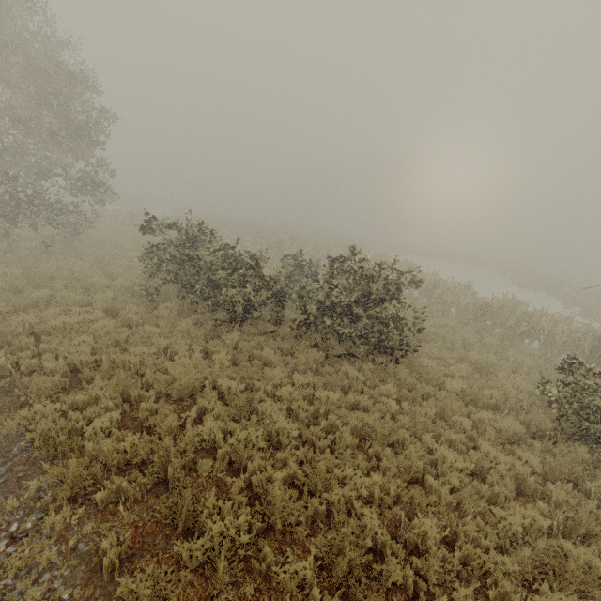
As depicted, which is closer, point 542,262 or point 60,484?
point 60,484

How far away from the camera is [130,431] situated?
590 centimetres

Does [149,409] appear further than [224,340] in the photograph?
No

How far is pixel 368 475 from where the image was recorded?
580cm

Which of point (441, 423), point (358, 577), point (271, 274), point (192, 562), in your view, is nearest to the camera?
point (192, 562)

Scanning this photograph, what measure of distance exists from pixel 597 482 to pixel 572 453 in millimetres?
670

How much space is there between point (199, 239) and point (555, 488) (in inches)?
468

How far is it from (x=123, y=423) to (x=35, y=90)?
16423 millimetres

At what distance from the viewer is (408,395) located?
8312 millimetres

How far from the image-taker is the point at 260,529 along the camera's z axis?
445cm

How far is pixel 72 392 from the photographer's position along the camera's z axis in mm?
6652

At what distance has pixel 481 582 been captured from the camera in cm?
429

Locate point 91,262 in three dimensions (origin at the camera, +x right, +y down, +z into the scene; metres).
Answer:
(-11.17, -2.03, 16.06)

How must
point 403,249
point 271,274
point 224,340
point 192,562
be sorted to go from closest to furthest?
point 192,562 → point 224,340 → point 271,274 → point 403,249

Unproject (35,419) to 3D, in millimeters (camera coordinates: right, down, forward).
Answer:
(-5035, 2255, 5703)

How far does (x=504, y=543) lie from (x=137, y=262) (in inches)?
667

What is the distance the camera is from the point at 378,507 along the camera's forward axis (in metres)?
5.19

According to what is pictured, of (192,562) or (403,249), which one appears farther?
(403,249)

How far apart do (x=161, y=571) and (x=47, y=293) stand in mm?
10272

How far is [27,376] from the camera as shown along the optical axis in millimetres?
6953
